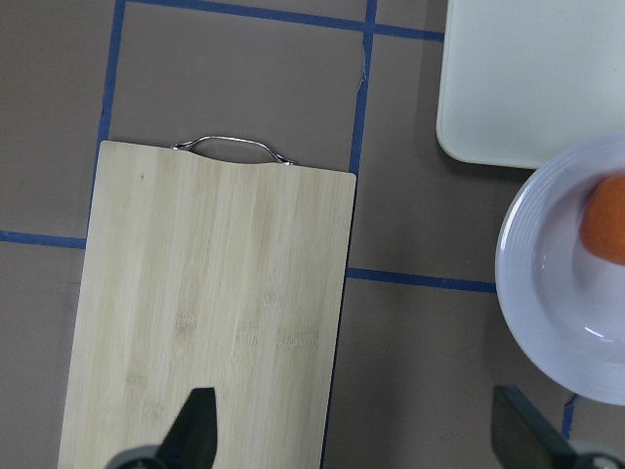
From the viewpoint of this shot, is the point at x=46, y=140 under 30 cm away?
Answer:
No.
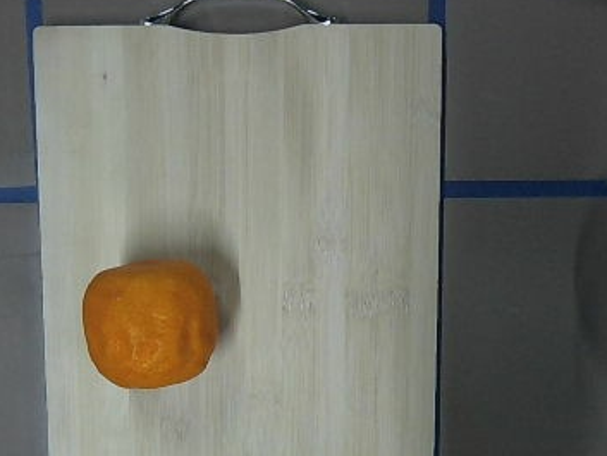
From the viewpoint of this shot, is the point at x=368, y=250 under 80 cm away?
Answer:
Yes.
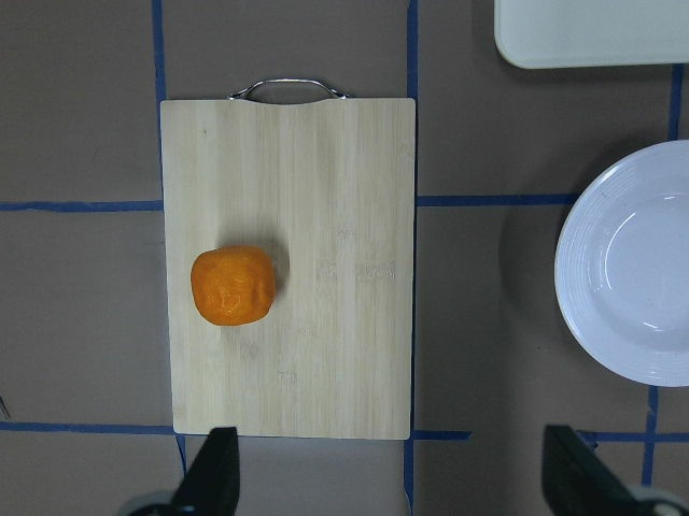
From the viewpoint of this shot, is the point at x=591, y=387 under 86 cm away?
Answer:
Yes.
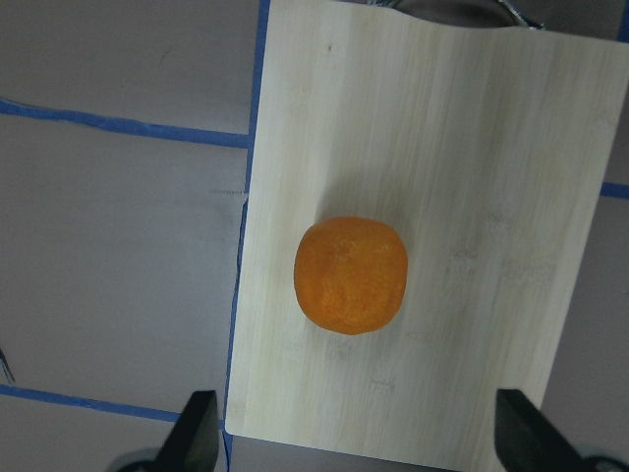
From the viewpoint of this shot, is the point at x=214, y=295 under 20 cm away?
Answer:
No.
